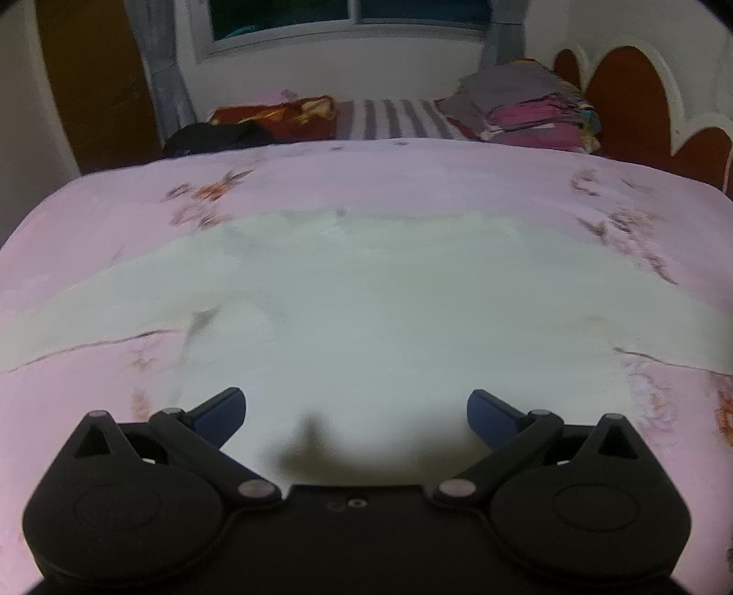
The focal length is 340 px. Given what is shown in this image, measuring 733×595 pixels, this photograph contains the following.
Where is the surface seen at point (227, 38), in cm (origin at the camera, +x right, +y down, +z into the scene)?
(-71.5, -148.5, 130.3)

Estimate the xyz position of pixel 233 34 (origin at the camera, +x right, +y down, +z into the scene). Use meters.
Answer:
(-0.684, -1.507, 1.292)

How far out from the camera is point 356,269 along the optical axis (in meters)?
0.302

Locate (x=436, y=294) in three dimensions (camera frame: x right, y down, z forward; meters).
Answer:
(0.065, -0.014, 0.280)

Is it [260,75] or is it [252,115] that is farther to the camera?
[260,75]

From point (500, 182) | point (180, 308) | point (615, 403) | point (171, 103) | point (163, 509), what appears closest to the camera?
point (163, 509)

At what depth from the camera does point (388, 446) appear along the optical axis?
20.0 cm

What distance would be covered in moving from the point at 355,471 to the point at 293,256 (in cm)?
20.6

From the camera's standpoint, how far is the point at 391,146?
0.487 metres

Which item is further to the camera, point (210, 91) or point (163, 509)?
point (210, 91)

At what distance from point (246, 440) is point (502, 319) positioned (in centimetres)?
21.4

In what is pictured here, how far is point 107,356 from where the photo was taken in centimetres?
24.7

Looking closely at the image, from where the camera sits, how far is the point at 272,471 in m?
0.189

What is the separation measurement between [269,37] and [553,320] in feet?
6.323

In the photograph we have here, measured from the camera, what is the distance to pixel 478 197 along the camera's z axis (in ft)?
1.256

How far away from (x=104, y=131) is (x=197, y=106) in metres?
0.723

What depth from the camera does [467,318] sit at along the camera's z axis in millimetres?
263

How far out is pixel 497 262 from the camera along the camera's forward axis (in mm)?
304

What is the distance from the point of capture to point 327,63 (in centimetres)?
145.2

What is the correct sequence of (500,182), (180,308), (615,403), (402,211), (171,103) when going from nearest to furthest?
(615,403), (180,308), (402,211), (500,182), (171,103)

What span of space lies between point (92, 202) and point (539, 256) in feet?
2.264

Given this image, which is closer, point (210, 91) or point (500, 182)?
point (500, 182)

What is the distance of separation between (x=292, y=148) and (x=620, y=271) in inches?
19.89
